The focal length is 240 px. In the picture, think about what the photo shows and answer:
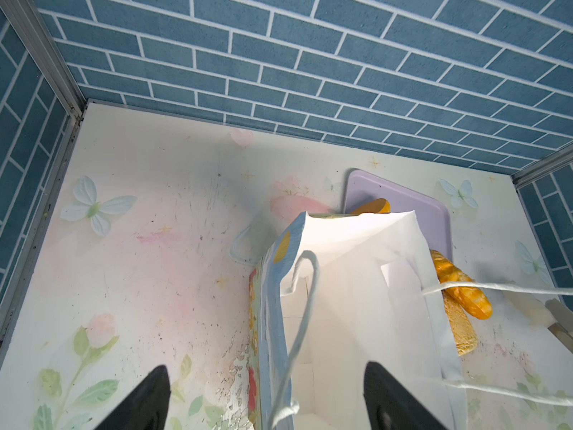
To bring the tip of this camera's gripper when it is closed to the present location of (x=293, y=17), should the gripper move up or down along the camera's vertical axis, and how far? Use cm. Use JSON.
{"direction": "up", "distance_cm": 34.4}

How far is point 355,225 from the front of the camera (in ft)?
0.80

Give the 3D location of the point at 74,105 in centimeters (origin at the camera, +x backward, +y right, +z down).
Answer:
(-47.8, -43.6, -21.1)

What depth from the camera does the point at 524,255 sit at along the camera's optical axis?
0.68m

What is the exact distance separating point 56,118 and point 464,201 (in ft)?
3.21

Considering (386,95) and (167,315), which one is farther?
(386,95)

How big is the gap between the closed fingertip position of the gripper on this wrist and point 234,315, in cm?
34.0

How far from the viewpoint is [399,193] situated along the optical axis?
0.62 meters

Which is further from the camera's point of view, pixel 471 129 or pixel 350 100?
pixel 471 129

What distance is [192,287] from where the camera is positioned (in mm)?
401

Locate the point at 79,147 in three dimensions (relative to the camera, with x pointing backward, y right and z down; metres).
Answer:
(-0.452, -0.408, -0.123)

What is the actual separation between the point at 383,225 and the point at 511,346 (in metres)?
0.57

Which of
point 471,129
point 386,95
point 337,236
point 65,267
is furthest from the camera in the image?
point 471,129

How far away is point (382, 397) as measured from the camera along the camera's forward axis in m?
0.08

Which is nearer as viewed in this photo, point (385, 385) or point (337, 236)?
point (385, 385)

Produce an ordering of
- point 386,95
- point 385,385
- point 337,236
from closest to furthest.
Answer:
point 385,385, point 337,236, point 386,95

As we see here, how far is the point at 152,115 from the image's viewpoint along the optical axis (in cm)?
51.8

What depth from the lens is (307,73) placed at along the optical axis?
484 mm

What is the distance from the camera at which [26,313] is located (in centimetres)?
32.2

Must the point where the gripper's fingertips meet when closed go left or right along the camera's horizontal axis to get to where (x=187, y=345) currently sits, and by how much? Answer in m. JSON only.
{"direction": "left", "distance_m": 0.152}

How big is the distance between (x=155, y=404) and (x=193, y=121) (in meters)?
0.55

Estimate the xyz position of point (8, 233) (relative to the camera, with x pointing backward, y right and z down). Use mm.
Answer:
(-367, -469, 27)

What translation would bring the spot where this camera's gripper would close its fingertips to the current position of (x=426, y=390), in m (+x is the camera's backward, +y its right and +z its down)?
(-0.107, 0.123, 0.075)

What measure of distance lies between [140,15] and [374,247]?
476mm

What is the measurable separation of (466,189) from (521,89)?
0.23 m

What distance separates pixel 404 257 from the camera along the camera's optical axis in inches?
9.25

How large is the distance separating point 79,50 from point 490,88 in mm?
783
